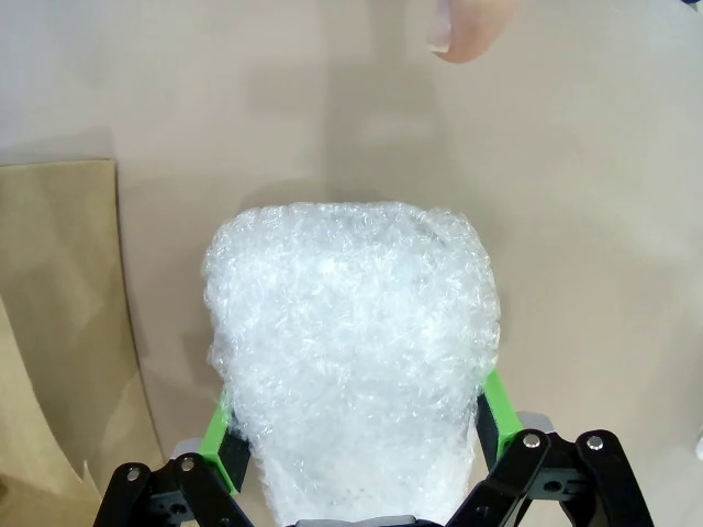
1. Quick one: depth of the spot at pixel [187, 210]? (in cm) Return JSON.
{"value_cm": 16.1}
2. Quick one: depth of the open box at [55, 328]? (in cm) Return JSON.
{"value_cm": 11.3}
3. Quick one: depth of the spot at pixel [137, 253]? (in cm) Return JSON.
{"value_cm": 16.4}
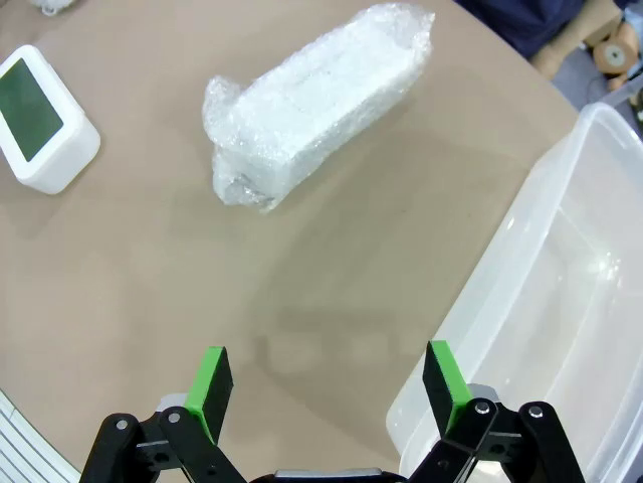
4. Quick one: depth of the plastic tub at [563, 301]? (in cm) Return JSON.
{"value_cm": 29.9}
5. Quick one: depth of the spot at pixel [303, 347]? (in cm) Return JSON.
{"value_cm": 25.9}
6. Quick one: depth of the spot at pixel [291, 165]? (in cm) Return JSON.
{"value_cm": 21.2}
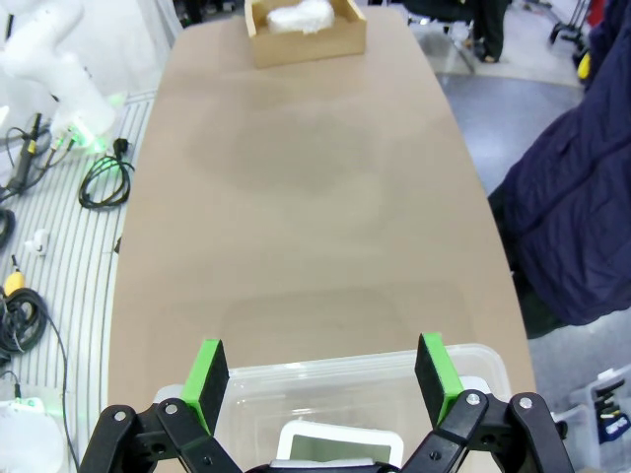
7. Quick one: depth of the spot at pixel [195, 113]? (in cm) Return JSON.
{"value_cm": 64.9}
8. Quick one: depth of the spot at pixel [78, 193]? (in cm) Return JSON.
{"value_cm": 72.4}
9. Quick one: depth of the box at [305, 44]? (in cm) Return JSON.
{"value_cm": 65.9}
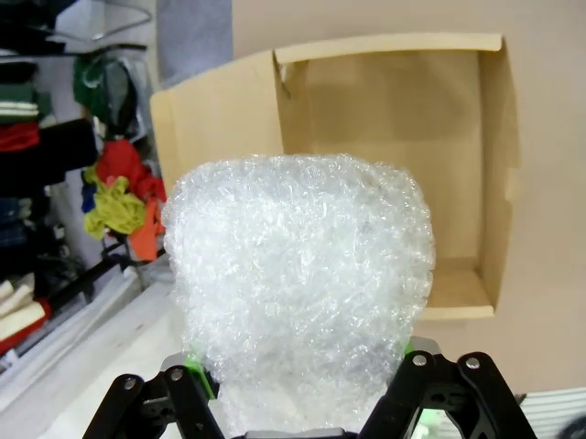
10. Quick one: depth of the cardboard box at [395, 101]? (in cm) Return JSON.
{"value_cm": 30.3}
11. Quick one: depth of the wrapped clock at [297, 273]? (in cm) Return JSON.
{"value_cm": 9.9}
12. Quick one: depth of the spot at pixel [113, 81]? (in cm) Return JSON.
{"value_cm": 118.2}
